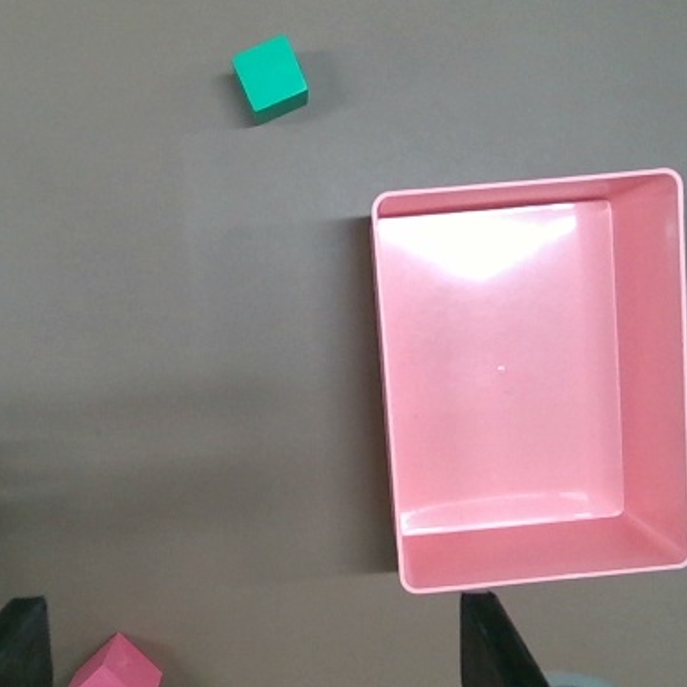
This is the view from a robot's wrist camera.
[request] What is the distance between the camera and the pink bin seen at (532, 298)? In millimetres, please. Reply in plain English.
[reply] The depth of the pink bin seen at (532, 298) is 639 mm.
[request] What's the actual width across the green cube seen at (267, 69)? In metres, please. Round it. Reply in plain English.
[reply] The physical width of the green cube seen at (267, 69) comes out to 0.05 m.
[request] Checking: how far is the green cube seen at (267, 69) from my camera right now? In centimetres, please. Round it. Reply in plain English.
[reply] In camera coordinates, the green cube seen at (267, 69) has a depth of 57 cm.
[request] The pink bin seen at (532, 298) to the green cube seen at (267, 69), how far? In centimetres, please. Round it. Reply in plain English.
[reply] The straight-line distance between the pink bin seen at (532, 298) and the green cube seen at (267, 69) is 31 cm.
